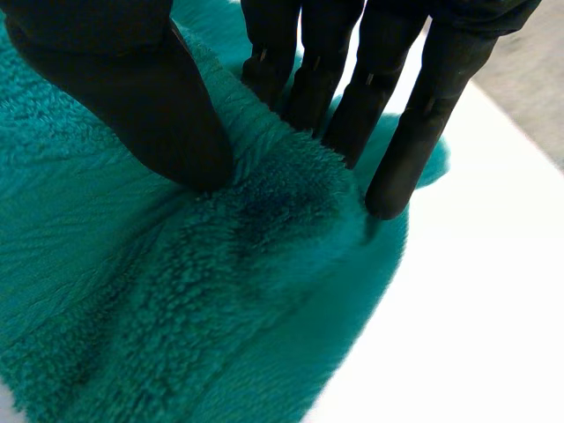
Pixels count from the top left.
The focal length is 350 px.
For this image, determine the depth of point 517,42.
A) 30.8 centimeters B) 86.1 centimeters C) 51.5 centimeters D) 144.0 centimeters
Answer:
C)
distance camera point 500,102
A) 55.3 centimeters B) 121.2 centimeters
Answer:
A)
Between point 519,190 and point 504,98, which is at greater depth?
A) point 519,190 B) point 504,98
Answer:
B)
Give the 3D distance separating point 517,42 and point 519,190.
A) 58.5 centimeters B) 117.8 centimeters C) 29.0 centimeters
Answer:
C)
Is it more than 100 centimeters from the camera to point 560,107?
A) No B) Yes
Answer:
A)
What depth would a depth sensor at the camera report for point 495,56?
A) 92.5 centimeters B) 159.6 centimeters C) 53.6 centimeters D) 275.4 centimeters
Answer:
C)
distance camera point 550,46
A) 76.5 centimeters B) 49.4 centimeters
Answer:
B)
